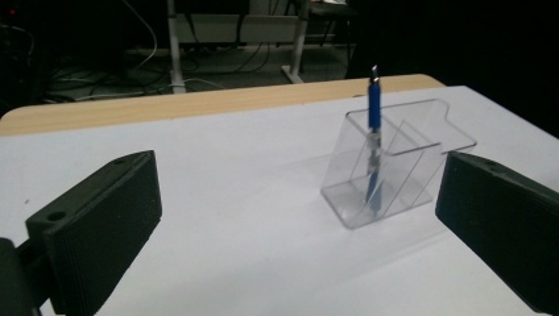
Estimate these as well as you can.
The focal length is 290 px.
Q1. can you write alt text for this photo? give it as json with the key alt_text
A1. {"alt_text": "a clear plastic holder with a pen standing in it on a white-covered table, seen between two gripper fingers"}

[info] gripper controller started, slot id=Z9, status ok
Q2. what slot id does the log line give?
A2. Z9

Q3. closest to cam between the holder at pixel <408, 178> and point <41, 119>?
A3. Checking the holder at pixel <408, 178> against point <41, 119>, the one with less depth is the holder at pixel <408, 178>.

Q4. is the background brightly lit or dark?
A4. mostly dark

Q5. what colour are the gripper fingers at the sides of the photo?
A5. the gripper fingers are black.

